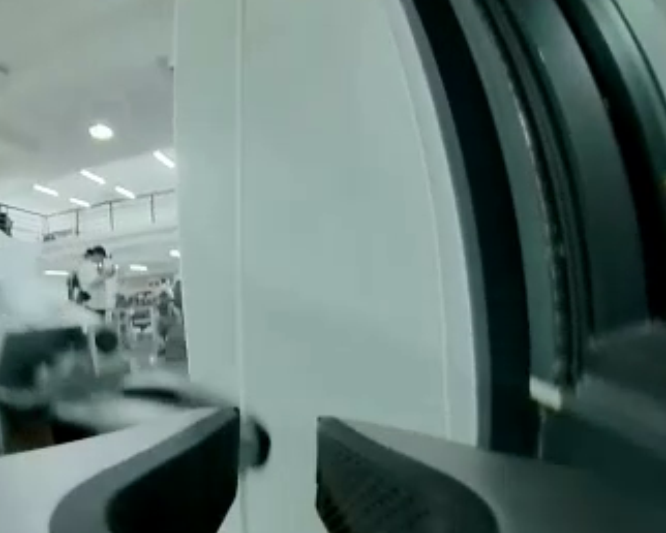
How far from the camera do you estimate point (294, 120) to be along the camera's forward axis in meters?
0.254

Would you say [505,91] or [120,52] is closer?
[505,91]

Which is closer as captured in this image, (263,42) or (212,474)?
(212,474)

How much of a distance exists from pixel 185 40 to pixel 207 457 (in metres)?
0.368

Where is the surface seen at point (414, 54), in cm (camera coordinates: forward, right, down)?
(25.8, 8.1, -19.4)

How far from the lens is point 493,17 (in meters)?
0.206

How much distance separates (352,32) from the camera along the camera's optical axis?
0.260 meters

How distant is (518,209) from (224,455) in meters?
0.244

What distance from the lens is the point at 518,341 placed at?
22.7 centimetres

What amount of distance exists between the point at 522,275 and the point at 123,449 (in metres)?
0.262

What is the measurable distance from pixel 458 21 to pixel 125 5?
75.12 inches

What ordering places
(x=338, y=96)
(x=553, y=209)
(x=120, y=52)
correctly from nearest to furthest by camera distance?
(x=553, y=209) < (x=338, y=96) < (x=120, y=52)

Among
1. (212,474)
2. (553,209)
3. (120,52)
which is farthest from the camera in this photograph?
(120,52)

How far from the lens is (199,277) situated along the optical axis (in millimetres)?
248

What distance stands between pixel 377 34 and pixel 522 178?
0.186m

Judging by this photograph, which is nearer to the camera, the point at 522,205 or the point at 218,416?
the point at 218,416

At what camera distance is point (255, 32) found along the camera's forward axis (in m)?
0.263

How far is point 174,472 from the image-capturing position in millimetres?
64

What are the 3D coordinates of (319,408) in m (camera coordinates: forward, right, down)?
(0.236, -0.009, 0.113)

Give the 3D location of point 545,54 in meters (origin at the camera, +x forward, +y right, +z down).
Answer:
(0.197, 0.169, -0.161)

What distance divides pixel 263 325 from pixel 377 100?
21.4cm

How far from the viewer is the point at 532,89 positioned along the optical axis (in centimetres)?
20.2

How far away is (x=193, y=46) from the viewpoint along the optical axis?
0.263 m
